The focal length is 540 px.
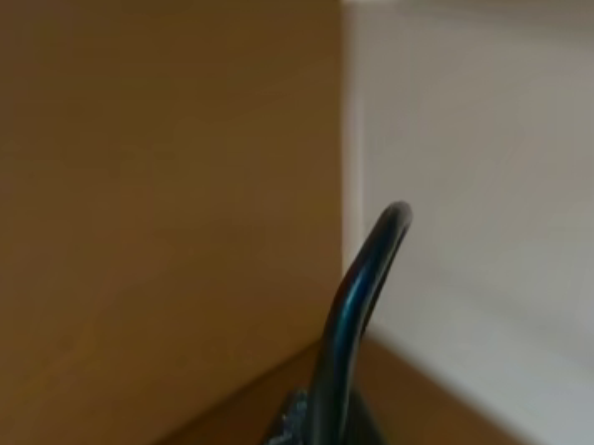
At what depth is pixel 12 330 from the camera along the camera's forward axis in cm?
39.4

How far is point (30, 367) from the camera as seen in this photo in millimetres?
413

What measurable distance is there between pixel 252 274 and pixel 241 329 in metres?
0.060

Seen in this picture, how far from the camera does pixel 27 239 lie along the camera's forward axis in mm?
378

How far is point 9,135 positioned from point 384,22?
0.302m

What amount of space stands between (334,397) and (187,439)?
1.606 feet

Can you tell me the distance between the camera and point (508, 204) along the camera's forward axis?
420 millimetres

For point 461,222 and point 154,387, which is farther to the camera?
point 154,387

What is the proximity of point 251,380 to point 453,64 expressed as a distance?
1.221 ft

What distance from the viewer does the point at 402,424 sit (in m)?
0.529

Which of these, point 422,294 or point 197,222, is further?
point 422,294

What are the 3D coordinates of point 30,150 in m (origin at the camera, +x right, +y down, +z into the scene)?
(-0.170, -0.046, 0.358)

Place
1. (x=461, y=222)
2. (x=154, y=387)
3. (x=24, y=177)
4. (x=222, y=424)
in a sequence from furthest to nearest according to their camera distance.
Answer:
(x=222, y=424) > (x=154, y=387) > (x=461, y=222) > (x=24, y=177)

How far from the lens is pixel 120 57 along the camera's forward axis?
0.374 meters

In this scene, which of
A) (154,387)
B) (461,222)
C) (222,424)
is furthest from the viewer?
(222,424)

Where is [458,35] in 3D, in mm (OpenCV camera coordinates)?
(125, -145, 412)

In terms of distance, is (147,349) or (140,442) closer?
(147,349)

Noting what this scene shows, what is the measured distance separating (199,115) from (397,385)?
0.347 m

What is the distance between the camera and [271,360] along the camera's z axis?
58.4 centimetres

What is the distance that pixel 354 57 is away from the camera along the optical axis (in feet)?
1.645

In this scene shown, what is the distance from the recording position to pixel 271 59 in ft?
1.480

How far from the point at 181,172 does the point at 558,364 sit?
0.344 metres

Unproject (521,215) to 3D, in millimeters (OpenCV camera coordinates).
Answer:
(176, -5, 414)
